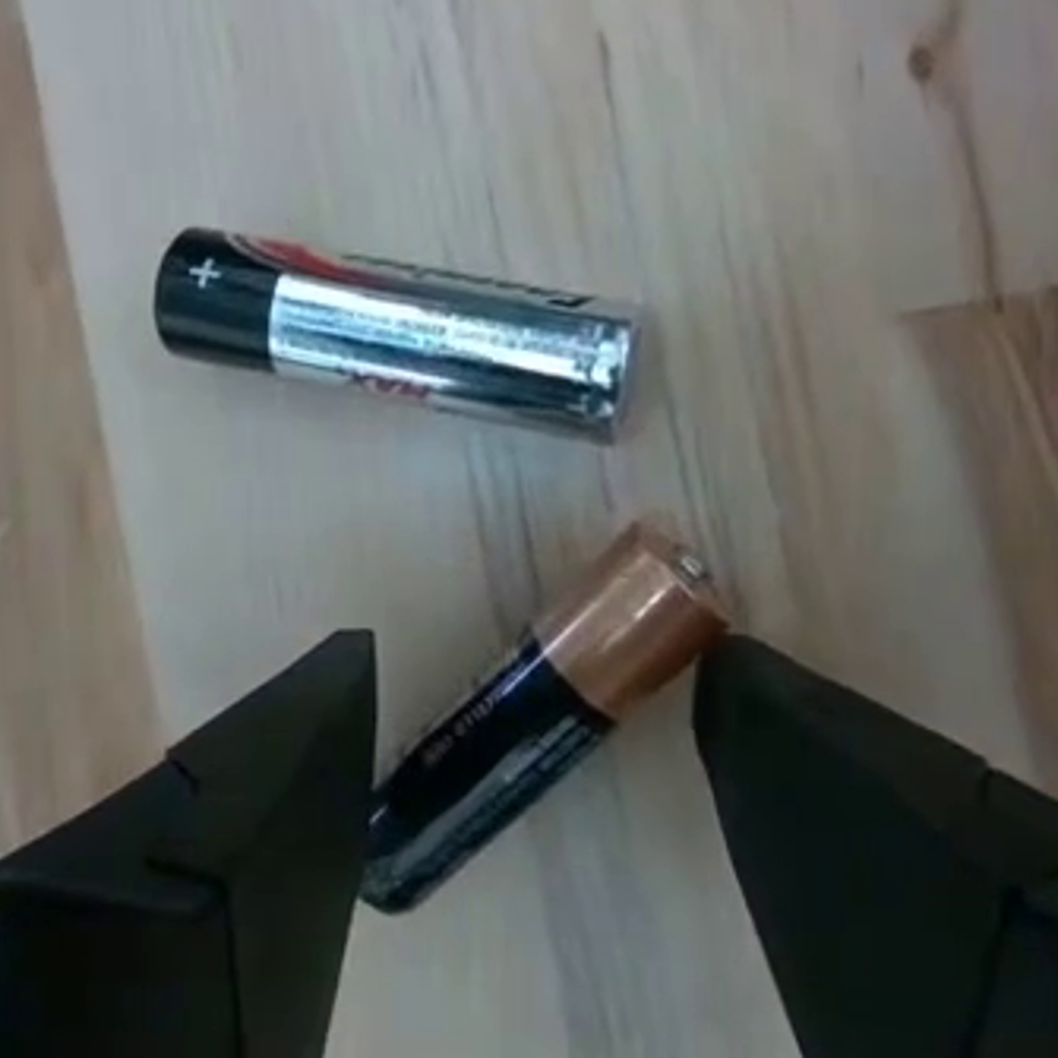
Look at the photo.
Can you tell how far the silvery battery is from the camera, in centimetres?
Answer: 9.2 cm
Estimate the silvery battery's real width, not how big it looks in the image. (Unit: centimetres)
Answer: 1.2 cm
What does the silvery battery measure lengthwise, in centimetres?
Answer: 4.5 cm
